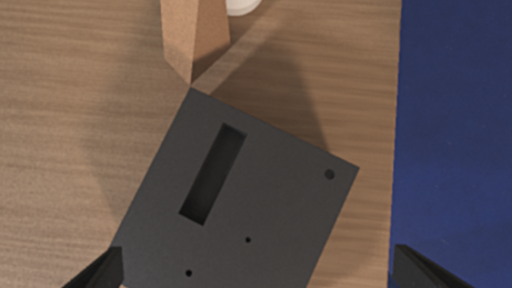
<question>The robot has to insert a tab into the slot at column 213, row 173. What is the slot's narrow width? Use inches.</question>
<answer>0.9</answer>
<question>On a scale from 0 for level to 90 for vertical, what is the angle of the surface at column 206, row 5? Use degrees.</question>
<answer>90</answer>
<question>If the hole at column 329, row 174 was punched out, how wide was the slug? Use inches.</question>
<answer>0.3</answer>
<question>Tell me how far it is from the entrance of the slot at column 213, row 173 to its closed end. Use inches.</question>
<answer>1.1</answer>
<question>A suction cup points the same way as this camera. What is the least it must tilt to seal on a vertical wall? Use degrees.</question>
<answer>85</answer>
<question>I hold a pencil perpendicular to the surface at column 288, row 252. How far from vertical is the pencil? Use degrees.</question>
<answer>0</answer>
